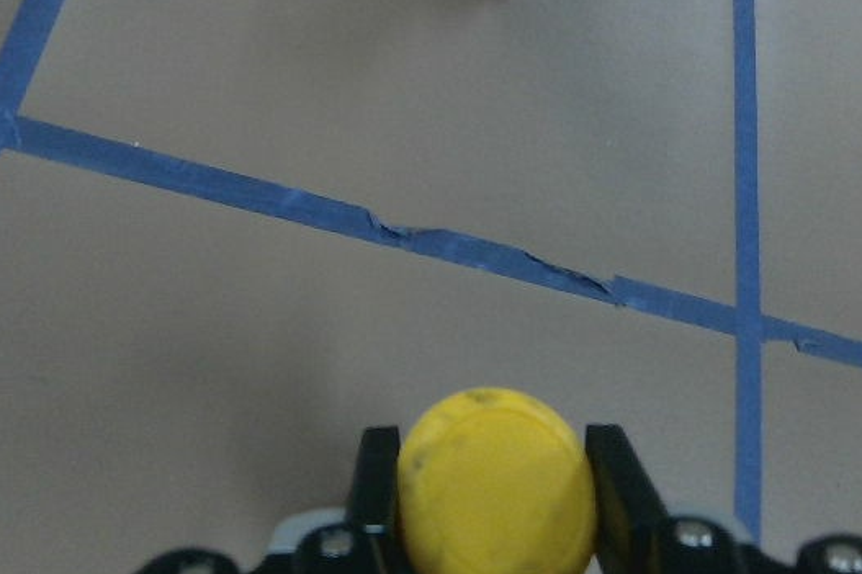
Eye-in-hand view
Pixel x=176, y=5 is 0.0 inches above the work surface.
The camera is 8.3 inches above the work surface.
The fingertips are 2.1 inches off the work surface.
